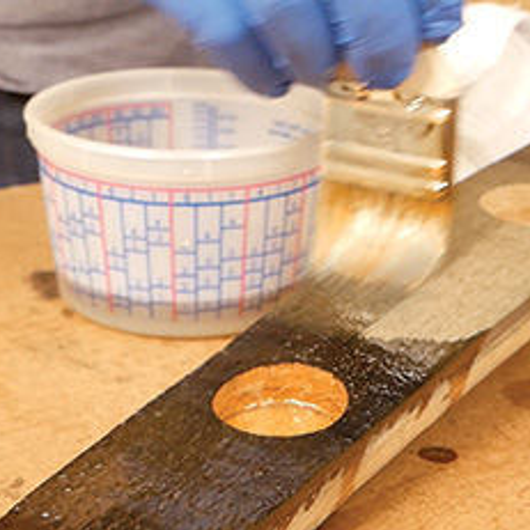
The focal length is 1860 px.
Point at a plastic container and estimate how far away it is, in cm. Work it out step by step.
Position in the image: (175, 196)
Opposite edges: (30, 141), (310, 235)
Size in the image = sqrt((310 - 30)**2 + (235 - 141)**2) = 295 px
Actual size ~ 10.9 cm
Depth = focal length * actual size / size in the image = 1860 * 10.9 / 295 = 68.7 cm
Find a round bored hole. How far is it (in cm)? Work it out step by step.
Position in the image: (281, 400)
Opposite edges: (214, 404), (347, 398)
Size in the image = sqrt((347 - 214)**2 + (404 - 398)**2) = 133 px
Actual size ~ 4.4 cm
Depth = focal length * actual size / size in the image = 1860 * 4.4 / 133 = 61.5 cm
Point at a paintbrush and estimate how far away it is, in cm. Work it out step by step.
Position in the image: (386, 177)
Opposite edges: (372, 281), (425, 49)
Size in the image = sqrt((425 - 372)**2 + (281 - 49)**2) = 238 px
Actual size ~ 8.4 cm
Depth = focal length * actual size / size in the image = 1860 * 8.4 / 238 = 65.6 cm
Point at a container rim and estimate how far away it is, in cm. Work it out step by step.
Position in the image: (164, 88)
Opposite edges: (24, 108), (320, 111)
Size in the image = sqrt((320 - 24)**2 + (111 - 108)**2) = 296 px
Actual size ~ 11.5 cm
Depth = focal length * actual size / size in the image = 1860 * 11.5 / 296 = 72.3 cm
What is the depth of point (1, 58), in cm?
89.8
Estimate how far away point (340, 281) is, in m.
0.648
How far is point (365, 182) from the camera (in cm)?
65.8
